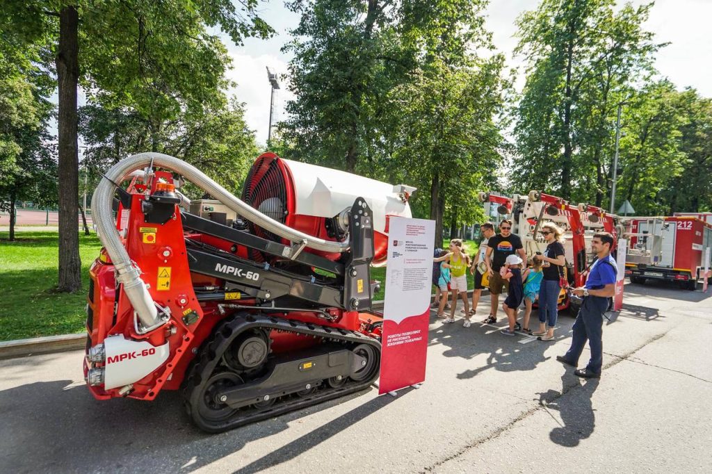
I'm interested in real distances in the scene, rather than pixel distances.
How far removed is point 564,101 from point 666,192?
17276 millimetres

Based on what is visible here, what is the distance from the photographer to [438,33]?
13539mm

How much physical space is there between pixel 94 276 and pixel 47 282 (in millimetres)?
7127

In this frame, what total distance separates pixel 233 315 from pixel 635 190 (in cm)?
3008

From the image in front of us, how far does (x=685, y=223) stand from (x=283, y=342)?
1476cm

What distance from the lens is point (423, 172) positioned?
11.8m

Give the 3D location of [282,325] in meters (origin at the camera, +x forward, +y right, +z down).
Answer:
(3.24, -0.63, 0.76)

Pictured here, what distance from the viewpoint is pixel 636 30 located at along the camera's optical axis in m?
18.0

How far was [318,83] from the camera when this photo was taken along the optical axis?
1237 cm

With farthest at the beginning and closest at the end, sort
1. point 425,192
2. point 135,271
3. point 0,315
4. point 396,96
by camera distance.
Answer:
point 425,192, point 396,96, point 0,315, point 135,271

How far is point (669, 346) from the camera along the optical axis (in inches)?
234

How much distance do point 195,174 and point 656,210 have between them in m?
36.0

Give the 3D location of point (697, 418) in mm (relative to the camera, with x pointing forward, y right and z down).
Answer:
(3650, 3276, 1740)

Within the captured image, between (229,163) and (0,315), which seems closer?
(0,315)

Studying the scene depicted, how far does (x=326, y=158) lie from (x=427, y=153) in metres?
3.33

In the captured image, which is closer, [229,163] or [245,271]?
[245,271]

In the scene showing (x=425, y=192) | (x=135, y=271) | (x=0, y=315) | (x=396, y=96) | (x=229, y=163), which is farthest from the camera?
(x=229, y=163)

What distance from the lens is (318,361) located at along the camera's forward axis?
3496mm

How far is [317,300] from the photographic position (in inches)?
142

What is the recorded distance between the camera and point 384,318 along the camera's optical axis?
3.66 m

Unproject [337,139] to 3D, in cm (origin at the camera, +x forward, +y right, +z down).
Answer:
(1200, -58, -308)

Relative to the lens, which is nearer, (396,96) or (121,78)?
(121,78)

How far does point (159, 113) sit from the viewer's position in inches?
339
